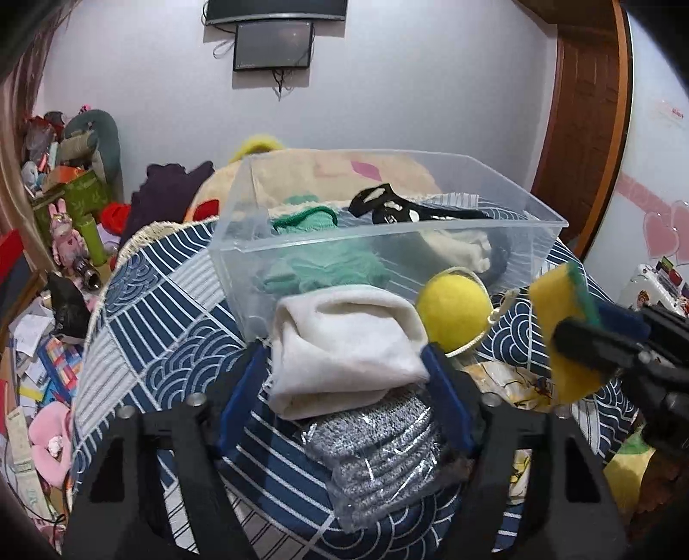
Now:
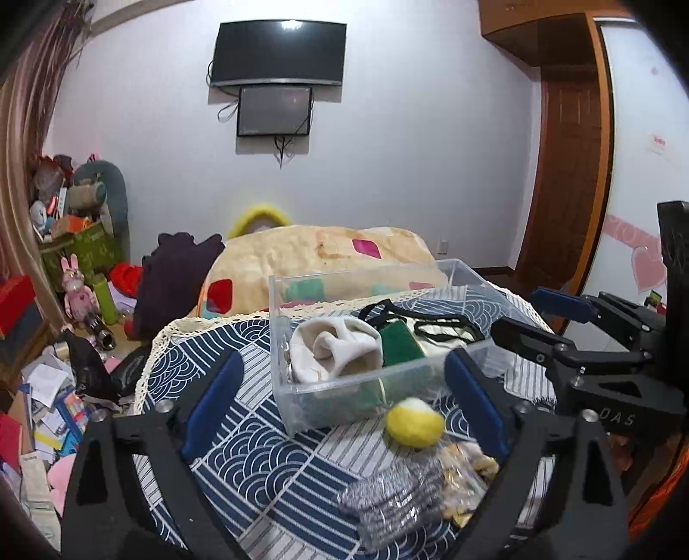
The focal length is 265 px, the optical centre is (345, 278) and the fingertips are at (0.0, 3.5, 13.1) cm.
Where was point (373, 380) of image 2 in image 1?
[361, 237]
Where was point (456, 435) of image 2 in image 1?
[481, 355]
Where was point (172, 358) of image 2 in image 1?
[132, 263]
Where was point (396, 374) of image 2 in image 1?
[394, 235]
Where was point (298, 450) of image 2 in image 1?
[257, 363]
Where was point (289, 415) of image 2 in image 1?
[242, 303]
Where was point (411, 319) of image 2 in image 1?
[415, 212]
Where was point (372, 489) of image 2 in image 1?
[356, 424]
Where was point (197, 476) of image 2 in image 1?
[129, 396]
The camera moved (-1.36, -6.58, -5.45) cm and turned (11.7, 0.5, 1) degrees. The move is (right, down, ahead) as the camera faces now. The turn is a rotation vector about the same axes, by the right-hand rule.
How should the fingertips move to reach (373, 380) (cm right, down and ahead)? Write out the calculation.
In image 1: (361, 237)
Lens distortion: small
Without the rotation = (361, 237) rotated by (-11.7, -0.5, -1) degrees = (358, 291)
Parallax in y = 291 - 380 = -89 px
Pixels from centre = 291 - 278 = 13 px
Depth = (focal length × move down - pixels from centre × move ahead) / parallax = (265 × (-6.58) - 13 × (-5.45)) / (-89) = (-1743.7 - (-70.85)) / (-89) = -1672.85 / (-89) = 18.8 cm
Right of the camera ≈ 2.1 cm
Down from the camera ≈ 7.6 cm
From the fingertips = (right, down, depth) - fingertips = (2.1, 7.6, 18.8) - (0.0, 3.5, 13.1) = (2.1, 4.1, 5.7) cm
Would the fingertips close on that exact spot? no
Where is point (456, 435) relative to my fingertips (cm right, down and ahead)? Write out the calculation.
In image 1: (481, 355)
Lens distortion: too large to triangulate
Depth by eye ≈ 19.5 cm
Right of the camera ≈ 10.1 cm
Down from the camera ≈ 14.3 cm
From the fingertips = (right, down, depth) - fingertips = (10.1, 14.3, 19.5) - (0.0, 3.5, 13.1) = (10.1, 10.8, 6.4) cm
Would the fingertips close on that exact spot? no
